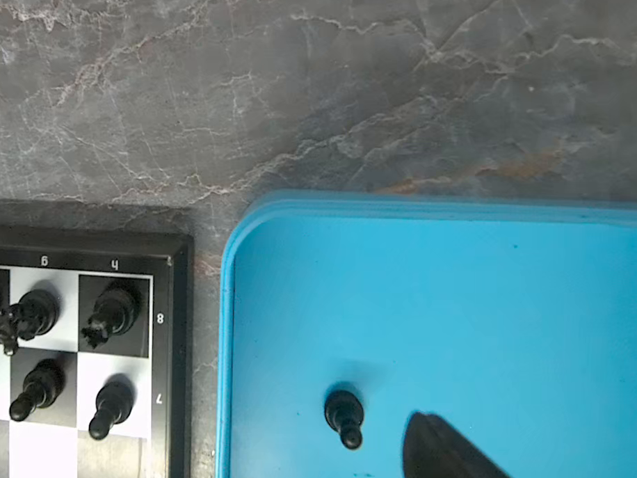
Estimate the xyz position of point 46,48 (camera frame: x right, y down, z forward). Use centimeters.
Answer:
(-12.0, -7.9, 18.0)

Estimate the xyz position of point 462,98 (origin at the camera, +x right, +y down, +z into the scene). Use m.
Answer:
(0.054, -0.053, 0.201)

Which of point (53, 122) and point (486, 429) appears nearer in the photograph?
point (53, 122)

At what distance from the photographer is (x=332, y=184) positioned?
0.201 m

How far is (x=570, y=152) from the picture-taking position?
8.18 inches

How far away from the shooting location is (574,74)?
203 millimetres

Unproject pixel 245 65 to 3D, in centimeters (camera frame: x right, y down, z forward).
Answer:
(-3.1, -6.8, 19.0)

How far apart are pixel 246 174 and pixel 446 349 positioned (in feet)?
0.337

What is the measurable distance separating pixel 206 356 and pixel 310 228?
0.229 ft

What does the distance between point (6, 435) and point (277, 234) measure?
0.475 ft

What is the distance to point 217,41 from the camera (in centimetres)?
18.8

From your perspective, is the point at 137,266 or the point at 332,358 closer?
the point at 137,266

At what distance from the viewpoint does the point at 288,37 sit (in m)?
0.191

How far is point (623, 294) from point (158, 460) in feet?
0.622

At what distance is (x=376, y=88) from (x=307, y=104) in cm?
2.8

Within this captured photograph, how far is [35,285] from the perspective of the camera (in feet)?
0.590

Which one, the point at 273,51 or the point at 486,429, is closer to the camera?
the point at 273,51

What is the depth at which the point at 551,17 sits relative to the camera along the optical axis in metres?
0.199

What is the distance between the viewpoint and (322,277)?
8.04 inches

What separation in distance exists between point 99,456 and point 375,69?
19.0 centimetres

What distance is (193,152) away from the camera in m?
0.194
